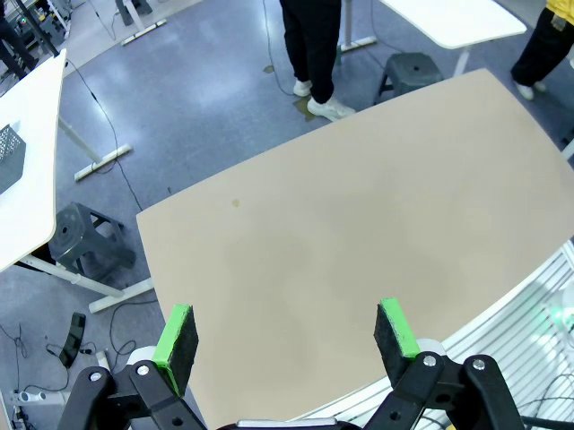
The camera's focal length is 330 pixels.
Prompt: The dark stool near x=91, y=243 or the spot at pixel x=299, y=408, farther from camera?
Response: The dark stool near x=91, y=243 is further.

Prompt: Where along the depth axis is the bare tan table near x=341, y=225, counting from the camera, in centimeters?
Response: Approximately 72.4 centimeters.

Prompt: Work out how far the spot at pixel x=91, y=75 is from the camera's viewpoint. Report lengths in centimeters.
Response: I'd say 252.6 centimeters.

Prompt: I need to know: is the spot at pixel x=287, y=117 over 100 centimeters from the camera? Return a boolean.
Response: True

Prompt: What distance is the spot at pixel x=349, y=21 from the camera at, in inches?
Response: About 76.2 inches.

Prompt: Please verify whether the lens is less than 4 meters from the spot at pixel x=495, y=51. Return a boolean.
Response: True

